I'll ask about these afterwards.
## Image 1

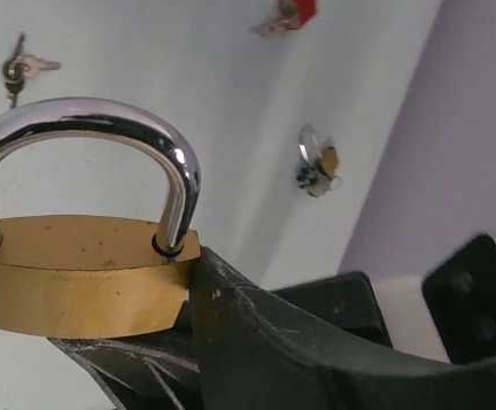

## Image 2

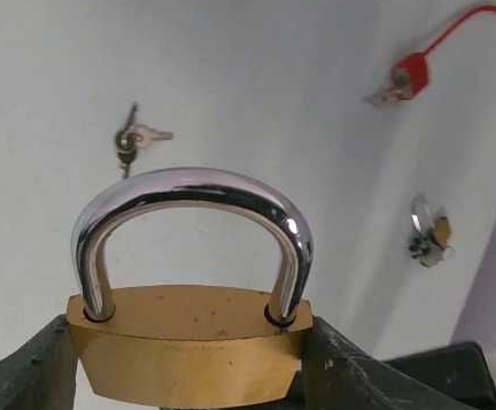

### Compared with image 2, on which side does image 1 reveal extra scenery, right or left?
right

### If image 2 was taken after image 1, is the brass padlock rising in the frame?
no

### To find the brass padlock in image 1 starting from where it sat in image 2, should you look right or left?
left

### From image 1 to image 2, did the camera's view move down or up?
up

